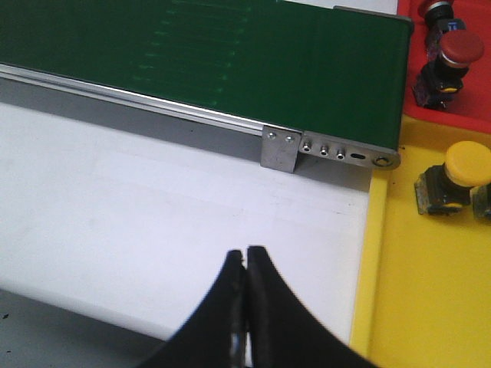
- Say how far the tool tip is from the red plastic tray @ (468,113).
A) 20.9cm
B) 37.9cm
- B
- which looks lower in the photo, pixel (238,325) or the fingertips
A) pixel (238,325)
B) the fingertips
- A
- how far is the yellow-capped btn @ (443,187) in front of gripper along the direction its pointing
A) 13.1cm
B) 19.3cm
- B
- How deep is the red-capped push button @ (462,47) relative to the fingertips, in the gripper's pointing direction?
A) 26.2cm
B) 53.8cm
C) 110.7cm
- A
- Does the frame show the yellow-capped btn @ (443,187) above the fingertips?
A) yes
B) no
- A
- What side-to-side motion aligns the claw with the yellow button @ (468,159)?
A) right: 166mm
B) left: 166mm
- A
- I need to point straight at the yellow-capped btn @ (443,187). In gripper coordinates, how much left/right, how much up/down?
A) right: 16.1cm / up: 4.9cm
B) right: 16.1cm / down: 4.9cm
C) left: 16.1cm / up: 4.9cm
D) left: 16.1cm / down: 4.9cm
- B
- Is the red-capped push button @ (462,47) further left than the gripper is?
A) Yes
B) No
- B
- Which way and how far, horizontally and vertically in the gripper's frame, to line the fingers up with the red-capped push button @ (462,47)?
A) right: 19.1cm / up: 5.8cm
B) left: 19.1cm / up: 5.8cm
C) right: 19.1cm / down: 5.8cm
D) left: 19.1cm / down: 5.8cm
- A
